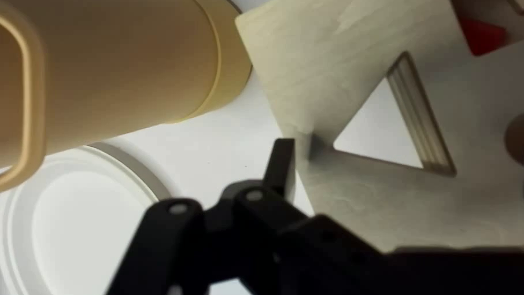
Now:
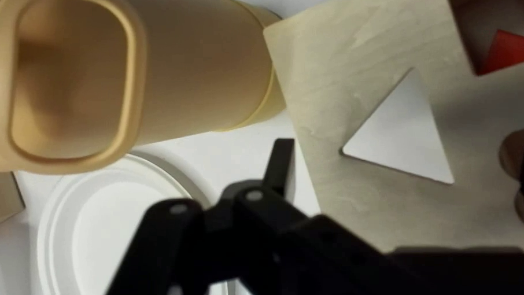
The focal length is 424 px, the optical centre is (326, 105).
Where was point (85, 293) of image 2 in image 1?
[49, 283]
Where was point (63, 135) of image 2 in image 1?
out of view
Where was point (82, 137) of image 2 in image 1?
out of view
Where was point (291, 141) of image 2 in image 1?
on the gripper
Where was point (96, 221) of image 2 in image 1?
[55, 210]
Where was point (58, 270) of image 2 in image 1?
[20, 260]
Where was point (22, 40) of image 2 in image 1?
out of view
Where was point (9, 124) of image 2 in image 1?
out of view
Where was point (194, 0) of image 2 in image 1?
out of view
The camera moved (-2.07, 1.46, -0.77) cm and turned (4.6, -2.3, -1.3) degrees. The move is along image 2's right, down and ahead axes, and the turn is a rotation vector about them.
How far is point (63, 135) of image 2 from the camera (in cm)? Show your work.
Same point in image 1: out of view, so can't triangulate
Depth ≈ 15.2 cm
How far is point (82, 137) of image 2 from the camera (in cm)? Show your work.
Same point in image 1: out of view, so can't triangulate
Depth ≈ 16.1 cm
